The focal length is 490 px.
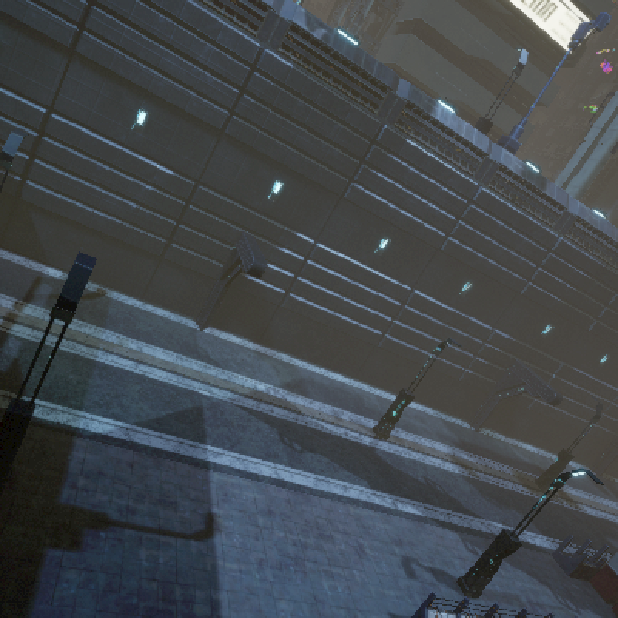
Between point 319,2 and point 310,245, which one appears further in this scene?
point 319,2

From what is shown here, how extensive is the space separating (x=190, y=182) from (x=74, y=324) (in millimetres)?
7297

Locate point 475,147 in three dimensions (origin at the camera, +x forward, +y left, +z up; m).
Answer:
(23.38, -7.93, 7.76)

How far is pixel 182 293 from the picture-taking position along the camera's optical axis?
22.6m

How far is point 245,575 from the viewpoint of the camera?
40.6 ft

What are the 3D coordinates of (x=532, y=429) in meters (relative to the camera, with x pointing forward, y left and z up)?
(32.73, -14.53, -7.76)

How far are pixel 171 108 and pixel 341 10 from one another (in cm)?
2614

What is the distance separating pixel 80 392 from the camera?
1492cm

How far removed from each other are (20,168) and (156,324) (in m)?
7.95

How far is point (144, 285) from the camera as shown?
22.0m

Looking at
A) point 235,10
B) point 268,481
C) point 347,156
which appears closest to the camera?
point 268,481

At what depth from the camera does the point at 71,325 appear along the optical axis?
17671 mm

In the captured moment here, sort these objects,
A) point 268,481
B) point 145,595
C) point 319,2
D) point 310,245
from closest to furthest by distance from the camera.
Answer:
1. point 145,595
2. point 268,481
3. point 310,245
4. point 319,2

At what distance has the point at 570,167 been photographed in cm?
2957

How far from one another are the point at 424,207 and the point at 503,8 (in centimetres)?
1816

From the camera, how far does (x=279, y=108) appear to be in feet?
65.3

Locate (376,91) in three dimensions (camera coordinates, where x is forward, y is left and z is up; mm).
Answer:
(21015, -2923, 9432)

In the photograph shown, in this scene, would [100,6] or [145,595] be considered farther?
[100,6]

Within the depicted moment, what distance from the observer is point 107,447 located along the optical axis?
13.6 m

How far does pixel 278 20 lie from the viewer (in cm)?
1885

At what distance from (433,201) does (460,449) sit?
13.0 metres

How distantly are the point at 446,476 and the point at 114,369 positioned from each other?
1518 centimetres
